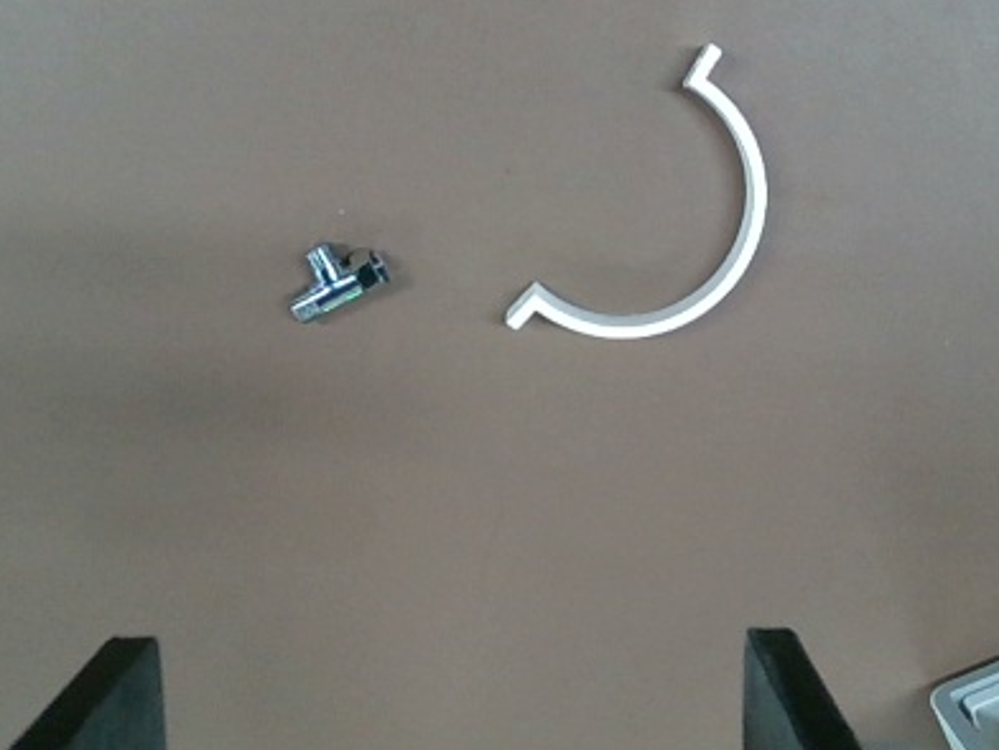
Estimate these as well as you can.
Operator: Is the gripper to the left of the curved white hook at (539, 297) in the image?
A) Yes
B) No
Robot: A
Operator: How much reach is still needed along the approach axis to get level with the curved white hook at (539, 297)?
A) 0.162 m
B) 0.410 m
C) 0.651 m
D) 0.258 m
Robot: B
